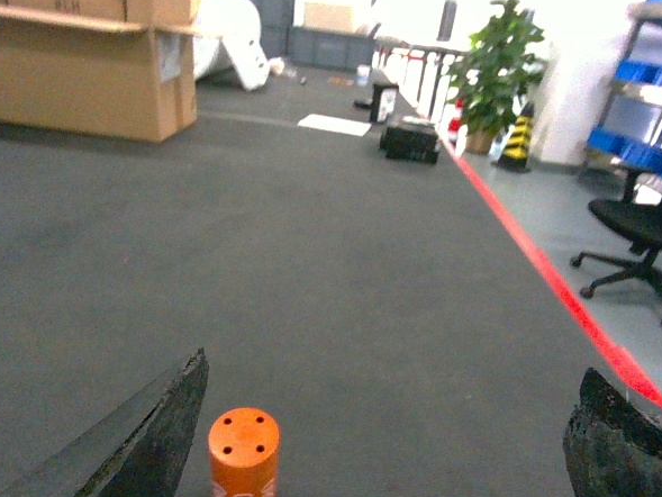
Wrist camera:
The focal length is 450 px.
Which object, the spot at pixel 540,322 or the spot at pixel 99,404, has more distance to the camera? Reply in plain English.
In terms of distance to the camera, between the spot at pixel 540,322 and the spot at pixel 99,404 the larger belongs to the spot at pixel 540,322.
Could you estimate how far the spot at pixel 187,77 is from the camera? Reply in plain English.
From the lens, the spot at pixel 187,77 is about 1193 mm away.
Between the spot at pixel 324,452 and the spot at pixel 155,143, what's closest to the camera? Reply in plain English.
Weighing the spot at pixel 324,452 against the spot at pixel 155,143 for camera distance, the nearer is the spot at pixel 324,452.
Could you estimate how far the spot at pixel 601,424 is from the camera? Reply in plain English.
From the look of it, the spot at pixel 601,424 is 87 mm from the camera.
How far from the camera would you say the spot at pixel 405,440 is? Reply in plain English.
The camera sees the spot at pixel 405,440 at a depth of 393 mm.
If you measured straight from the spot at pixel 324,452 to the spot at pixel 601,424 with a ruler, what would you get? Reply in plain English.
The straight-line distance between the spot at pixel 324,452 and the spot at pixel 601,424 is 321 mm.
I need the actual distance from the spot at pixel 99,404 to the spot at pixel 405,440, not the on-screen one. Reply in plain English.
The Euclidean distance from the spot at pixel 99,404 to the spot at pixel 405,440 measures 271 mm.
